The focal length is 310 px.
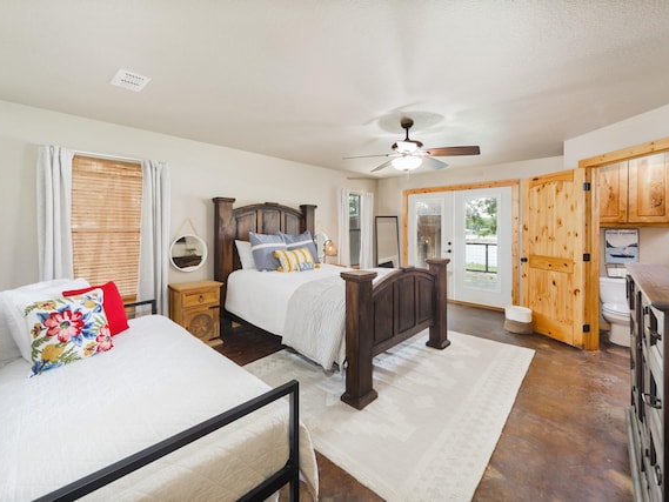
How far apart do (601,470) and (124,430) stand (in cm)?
242

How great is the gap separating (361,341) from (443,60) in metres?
2.00

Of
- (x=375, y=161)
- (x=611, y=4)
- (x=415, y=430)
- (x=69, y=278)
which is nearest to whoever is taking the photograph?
(x=611, y=4)

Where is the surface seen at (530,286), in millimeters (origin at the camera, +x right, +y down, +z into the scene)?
(2558, 460, 4105)

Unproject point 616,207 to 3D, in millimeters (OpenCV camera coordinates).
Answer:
(3361, -521, 3793)

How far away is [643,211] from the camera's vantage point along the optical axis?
3.59 metres

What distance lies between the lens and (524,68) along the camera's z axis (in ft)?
6.95

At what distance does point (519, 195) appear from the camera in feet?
16.3

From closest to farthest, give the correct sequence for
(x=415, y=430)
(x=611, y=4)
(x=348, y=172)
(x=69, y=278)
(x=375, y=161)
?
(x=611, y=4), (x=415, y=430), (x=69, y=278), (x=375, y=161), (x=348, y=172)

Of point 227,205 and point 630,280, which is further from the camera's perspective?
point 227,205

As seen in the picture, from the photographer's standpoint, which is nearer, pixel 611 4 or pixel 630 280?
pixel 611 4

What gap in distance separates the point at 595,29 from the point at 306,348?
2.80 m

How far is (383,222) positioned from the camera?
6495mm

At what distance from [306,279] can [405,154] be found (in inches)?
65.0

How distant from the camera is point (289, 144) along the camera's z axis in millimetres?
3881

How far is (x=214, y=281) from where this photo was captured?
3.84m

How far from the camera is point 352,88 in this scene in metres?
2.36

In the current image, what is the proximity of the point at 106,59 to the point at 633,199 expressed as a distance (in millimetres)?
5273

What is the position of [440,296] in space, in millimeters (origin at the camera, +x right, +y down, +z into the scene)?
(1148, 500, 3386)

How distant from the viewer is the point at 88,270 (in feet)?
9.73

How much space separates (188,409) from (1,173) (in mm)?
2958

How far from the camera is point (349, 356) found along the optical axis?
2.33 m

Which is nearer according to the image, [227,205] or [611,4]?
[611,4]
